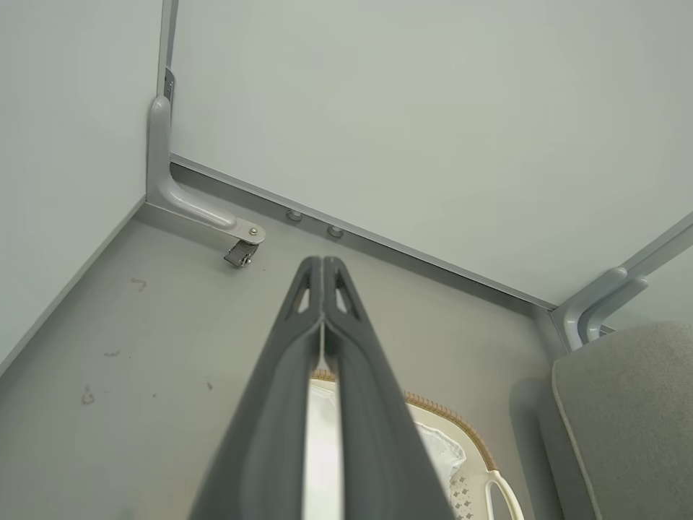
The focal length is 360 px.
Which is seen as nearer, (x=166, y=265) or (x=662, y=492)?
(x=662, y=492)

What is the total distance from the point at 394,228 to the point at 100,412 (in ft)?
1.893

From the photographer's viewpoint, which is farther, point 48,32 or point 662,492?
point 662,492

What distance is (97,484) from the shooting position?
1.193 feet

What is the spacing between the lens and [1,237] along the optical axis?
261 millimetres

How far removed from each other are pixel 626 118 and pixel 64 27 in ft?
2.389

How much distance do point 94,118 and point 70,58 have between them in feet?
0.251

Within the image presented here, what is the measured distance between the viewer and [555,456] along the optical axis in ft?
1.934

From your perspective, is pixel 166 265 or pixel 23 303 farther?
pixel 166 265

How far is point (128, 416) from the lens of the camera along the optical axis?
419 mm

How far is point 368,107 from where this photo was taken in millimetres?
564

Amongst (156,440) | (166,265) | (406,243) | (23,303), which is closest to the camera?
(23,303)

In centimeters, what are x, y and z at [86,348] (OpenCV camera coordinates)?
(-35.0, 12.1, 44.3)

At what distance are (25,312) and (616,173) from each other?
0.875m

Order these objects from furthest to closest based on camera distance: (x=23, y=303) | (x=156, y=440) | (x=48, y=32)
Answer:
1. (x=156, y=440)
2. (x=23, y=303)
3. (x=48, y=32)

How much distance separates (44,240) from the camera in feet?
1.051

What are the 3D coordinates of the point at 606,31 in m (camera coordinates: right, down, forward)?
(0.352, -0.309, 0.479)

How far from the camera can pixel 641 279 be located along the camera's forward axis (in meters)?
0.789

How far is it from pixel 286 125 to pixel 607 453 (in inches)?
26.83

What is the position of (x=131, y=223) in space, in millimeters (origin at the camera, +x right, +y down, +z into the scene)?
(-383, -65, 593)

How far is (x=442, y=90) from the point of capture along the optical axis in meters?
0.543

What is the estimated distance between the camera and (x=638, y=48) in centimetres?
49.0

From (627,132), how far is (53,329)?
904 millimetres
